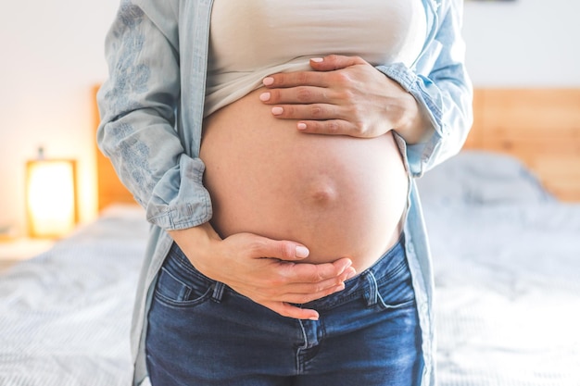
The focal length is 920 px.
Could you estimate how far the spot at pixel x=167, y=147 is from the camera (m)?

1.293 meters

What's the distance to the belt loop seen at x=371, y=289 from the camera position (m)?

1.301 meters

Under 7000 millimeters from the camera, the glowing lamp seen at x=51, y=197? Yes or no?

yes

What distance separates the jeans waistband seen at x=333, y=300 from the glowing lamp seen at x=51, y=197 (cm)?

241.0 centimeters

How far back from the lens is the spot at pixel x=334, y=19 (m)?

1.283 meters

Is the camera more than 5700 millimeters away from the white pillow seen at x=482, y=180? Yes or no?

no

